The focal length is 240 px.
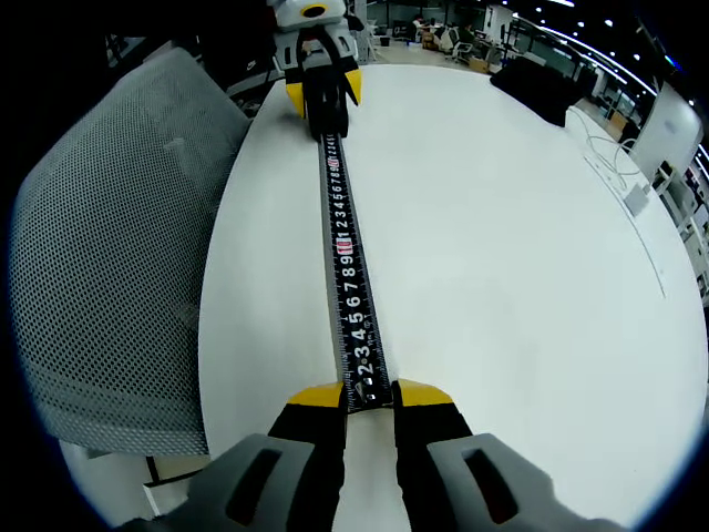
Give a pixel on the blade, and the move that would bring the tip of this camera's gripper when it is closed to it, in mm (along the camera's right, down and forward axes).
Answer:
[345, 255], offset (-16, -73, 31)

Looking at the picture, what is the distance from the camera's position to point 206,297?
0.156 metres

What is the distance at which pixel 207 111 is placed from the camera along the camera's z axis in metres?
0.213

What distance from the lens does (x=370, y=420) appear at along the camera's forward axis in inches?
4.57

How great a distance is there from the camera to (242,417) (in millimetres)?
116

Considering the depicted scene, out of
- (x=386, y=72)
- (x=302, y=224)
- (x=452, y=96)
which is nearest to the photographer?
(x=302, y=224)

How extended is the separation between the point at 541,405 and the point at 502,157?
0.261m

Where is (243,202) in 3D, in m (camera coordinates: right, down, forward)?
(-0.117, -0.068, 0.201)

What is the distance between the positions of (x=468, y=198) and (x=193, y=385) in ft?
0.905

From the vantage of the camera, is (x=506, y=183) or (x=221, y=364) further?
(x=506, y=183)

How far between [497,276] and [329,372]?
0.135 metres

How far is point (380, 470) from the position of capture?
0.101 meters

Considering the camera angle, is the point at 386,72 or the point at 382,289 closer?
the point at 382,289

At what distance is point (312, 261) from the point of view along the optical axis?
16.6cm

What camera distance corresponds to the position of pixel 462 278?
156mm

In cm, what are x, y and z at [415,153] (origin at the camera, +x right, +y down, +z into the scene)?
(5.5, -12.6, 22.3)

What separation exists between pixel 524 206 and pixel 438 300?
143mm

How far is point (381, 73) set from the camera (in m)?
0.386
